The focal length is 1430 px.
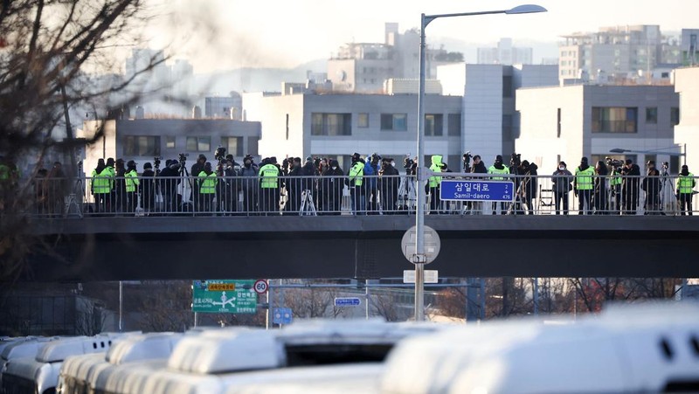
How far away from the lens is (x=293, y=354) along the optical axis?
747cm

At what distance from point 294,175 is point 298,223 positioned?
1.52 meters

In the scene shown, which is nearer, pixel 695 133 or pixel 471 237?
pixel 471 237

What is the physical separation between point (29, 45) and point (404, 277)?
17767 millimetres

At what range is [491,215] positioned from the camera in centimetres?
3306

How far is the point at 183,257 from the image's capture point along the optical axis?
3306 centimetres

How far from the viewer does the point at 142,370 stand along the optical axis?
8.31 meters

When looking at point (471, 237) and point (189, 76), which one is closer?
point (189, 76)

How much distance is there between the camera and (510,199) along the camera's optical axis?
107ft

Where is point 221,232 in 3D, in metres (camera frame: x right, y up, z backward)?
(-2.91, -0.81, -32.50)

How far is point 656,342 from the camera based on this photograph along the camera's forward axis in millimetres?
4594

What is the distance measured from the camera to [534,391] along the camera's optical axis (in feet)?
14.3

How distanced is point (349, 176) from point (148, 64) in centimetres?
1713

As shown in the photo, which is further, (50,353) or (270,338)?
(50,353)

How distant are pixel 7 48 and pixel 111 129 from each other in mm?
1476

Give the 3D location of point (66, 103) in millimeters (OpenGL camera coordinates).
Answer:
(-3162, 1046, -16000)

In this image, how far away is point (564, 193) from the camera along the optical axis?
33750mm

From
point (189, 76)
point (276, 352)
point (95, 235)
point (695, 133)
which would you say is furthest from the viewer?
point (695, 133)

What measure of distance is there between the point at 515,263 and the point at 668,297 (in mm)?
42697

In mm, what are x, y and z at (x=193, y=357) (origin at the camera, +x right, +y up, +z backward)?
(-808, -833, -7410)

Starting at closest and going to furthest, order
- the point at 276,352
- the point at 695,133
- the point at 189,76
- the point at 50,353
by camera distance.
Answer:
the point at 276,352, the point at 189,76, the point at 50,353, the point at 695,133

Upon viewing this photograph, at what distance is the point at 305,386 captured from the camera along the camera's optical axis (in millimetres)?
6238

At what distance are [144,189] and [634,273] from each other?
1165cm
